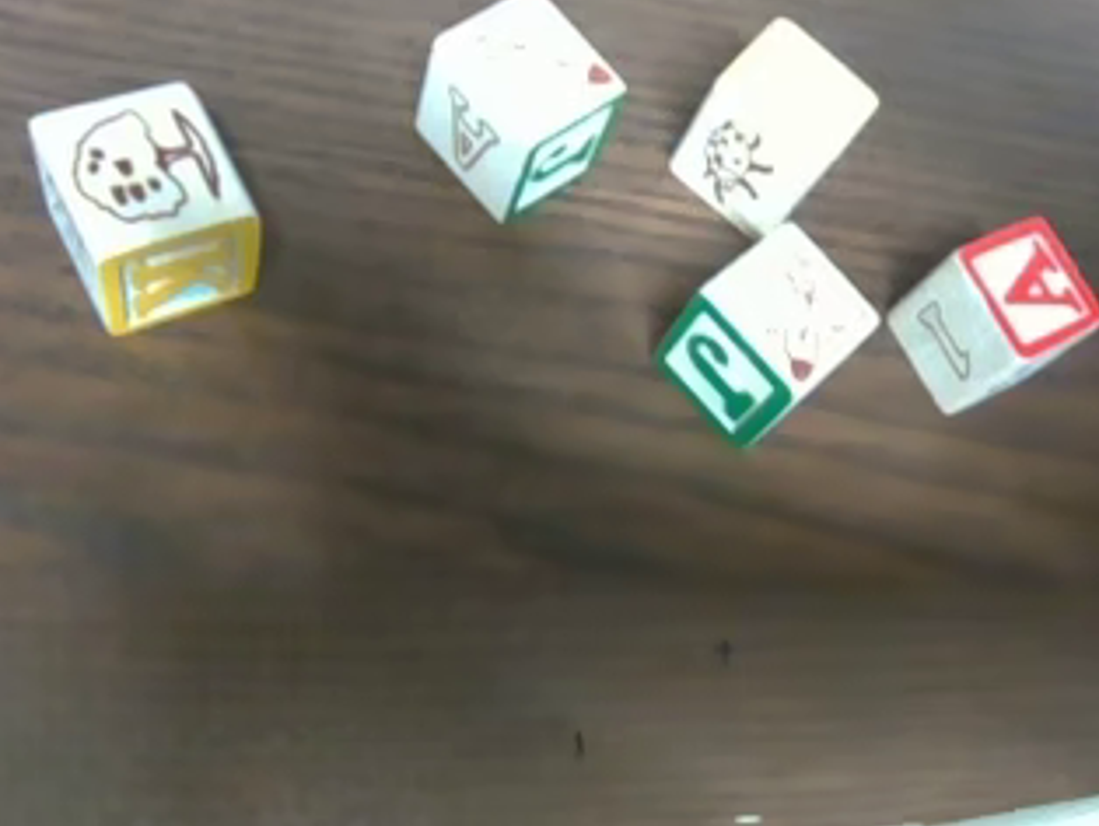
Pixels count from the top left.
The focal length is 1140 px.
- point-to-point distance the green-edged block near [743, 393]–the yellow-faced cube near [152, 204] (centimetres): 12
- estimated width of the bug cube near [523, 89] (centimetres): 4
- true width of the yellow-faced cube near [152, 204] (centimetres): 3
